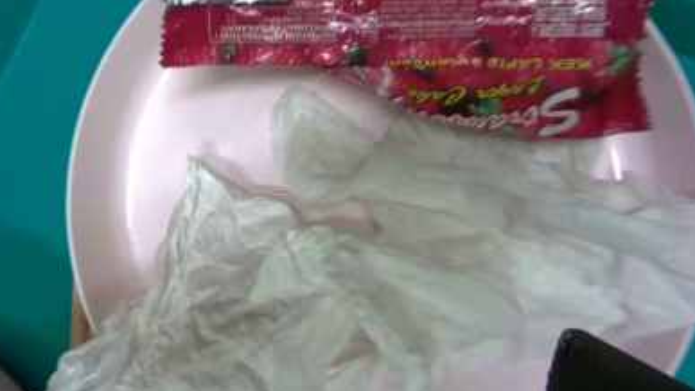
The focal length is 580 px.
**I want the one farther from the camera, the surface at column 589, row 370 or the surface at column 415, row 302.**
the surface at column 415, row 302

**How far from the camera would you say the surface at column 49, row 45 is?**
21.3 centimetres

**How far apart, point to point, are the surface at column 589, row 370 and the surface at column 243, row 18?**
12.8 centimetres

